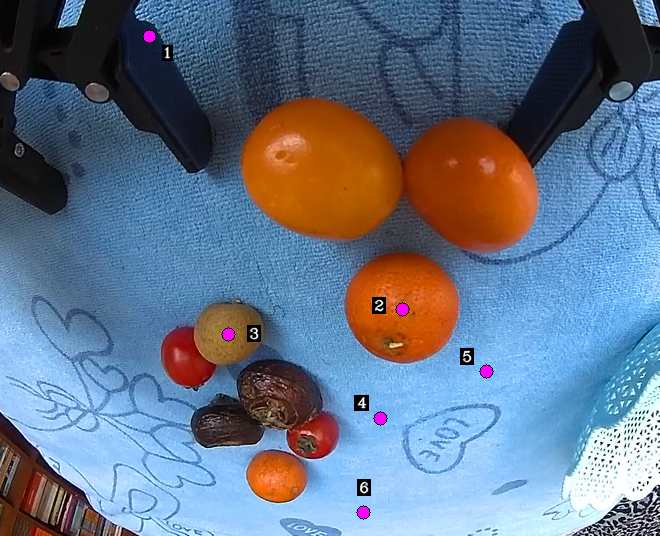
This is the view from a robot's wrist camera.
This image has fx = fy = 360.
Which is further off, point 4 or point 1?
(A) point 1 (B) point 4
B
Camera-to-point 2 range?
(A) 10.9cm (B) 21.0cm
A
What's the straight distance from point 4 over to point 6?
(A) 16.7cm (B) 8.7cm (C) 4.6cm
A
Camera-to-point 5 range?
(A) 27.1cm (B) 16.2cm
B
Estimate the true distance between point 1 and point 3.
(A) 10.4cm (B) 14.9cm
A
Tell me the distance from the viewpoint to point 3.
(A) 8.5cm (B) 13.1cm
B
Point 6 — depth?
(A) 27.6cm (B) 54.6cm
A
